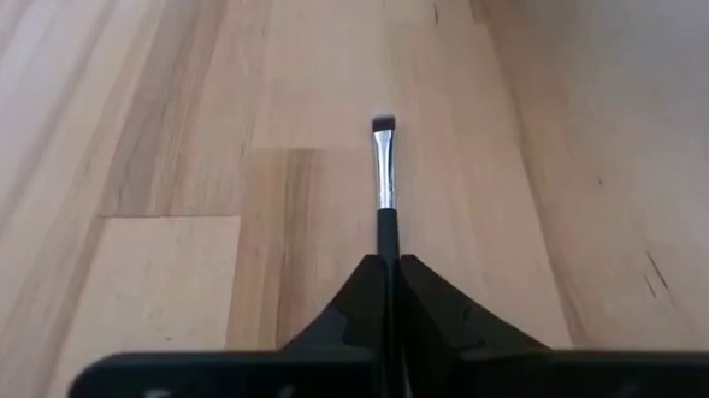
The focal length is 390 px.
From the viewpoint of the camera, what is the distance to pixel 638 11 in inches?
5.19

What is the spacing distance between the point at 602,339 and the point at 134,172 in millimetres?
121

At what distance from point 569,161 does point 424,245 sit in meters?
0.05

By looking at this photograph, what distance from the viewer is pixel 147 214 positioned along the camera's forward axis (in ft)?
0.32

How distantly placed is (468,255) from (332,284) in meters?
0.03

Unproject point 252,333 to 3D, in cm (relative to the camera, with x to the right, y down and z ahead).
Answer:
(-2.3, 3.0, 8.5)

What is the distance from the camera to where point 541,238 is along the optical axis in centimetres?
9.6

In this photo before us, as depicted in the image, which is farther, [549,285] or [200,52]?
[200,52]

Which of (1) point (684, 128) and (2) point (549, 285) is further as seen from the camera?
(1) point (684, 128)

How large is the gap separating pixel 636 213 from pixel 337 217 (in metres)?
0.08

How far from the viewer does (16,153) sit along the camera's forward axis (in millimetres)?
103

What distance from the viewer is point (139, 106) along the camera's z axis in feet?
0.36

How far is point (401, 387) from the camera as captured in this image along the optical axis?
83 mm

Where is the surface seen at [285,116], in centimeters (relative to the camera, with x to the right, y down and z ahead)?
(-1.9, -2.3, 11.0)

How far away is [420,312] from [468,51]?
8.6cm

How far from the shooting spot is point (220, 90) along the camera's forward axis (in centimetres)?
11.3

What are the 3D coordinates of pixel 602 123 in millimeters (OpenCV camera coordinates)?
(71, -22, 112)

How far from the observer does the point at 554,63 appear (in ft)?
0.40

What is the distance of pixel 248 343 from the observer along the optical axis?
84 millimetres

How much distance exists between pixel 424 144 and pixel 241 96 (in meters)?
0.05
